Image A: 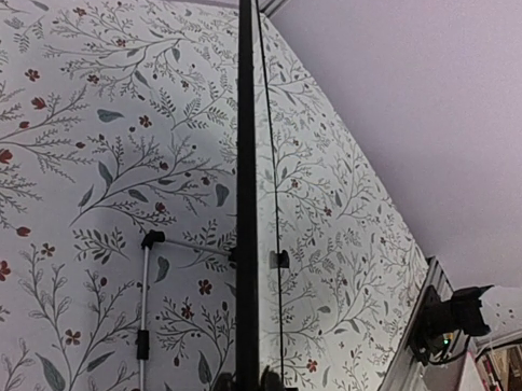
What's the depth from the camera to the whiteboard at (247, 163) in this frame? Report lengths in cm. 11.2 cm
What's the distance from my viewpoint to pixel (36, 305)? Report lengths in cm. 24.2 cm
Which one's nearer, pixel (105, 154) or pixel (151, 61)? pixel (105, 154)
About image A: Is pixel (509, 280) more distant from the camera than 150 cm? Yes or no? no
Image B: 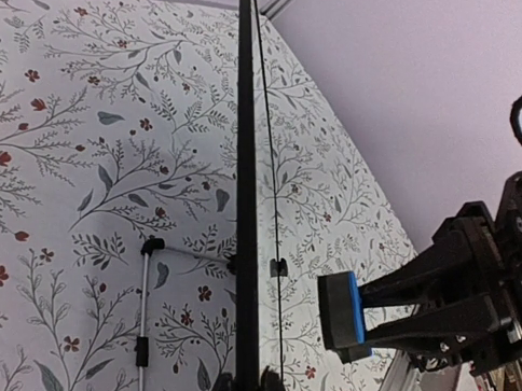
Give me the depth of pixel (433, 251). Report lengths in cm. 19.2 cm
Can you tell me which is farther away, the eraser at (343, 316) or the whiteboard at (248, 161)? the eraser
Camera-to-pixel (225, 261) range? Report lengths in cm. 39.5 cm
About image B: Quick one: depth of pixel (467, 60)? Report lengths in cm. 63.5 cm
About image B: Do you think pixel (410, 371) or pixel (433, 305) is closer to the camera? pixel (433, 305)
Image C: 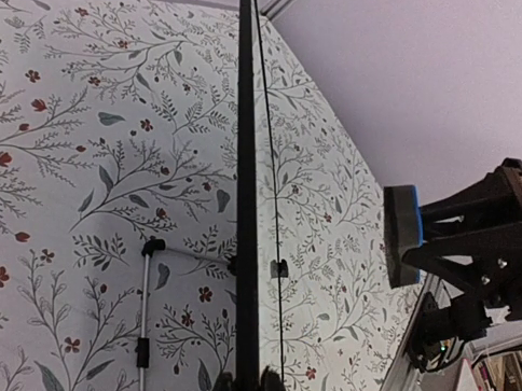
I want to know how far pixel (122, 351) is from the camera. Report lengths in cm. 27.2 cm
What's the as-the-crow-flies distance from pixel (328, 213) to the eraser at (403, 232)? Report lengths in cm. 39.7 cm
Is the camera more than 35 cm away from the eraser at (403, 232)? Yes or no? no
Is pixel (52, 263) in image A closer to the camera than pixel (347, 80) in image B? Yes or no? yes
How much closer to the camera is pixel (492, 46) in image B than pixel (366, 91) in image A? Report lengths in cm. 18.5 cm
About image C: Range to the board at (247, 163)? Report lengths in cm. 11.4 cm
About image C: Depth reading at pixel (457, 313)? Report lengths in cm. 56.0 cm
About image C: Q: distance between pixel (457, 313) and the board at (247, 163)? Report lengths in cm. 60.5 cm
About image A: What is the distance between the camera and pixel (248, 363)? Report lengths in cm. 8.4 cm
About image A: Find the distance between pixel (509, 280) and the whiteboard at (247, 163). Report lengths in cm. 84.9 cm
